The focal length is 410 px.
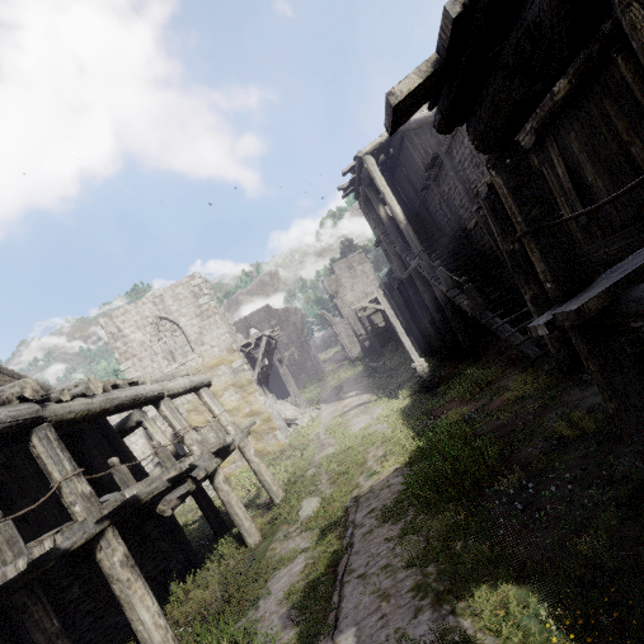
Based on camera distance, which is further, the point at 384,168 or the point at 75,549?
the point at 384,168

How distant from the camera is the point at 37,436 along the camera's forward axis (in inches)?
293

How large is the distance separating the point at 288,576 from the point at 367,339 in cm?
3858

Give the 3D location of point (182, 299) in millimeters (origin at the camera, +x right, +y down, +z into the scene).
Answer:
(-8062, -1397, 24281)

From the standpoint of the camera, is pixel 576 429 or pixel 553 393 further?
pixel 553 393

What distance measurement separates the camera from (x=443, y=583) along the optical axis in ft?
15.6

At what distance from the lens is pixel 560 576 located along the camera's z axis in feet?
12.5

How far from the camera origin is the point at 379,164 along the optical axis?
66.7 ft

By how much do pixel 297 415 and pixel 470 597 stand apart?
24035 mm

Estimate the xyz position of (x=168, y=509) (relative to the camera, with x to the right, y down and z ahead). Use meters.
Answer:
(-3.22, 3.96, 9.07)

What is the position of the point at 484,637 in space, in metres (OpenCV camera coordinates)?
(1.45, 2.78, 3.63)

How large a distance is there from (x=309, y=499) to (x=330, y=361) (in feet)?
154

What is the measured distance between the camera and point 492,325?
521 inches

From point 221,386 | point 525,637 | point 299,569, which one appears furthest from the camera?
point 221,386

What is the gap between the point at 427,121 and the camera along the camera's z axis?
1498 cm

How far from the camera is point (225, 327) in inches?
947

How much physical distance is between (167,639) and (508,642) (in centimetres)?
581

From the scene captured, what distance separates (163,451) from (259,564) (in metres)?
3.46

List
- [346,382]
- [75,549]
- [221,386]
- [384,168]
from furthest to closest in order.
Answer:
[346,382], [221,386], [384,168], [75,549]

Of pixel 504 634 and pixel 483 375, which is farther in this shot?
pixel 483 375

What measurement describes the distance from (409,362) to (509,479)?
1922cm

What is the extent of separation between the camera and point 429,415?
13.0m

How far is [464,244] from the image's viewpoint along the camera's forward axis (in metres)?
17.7
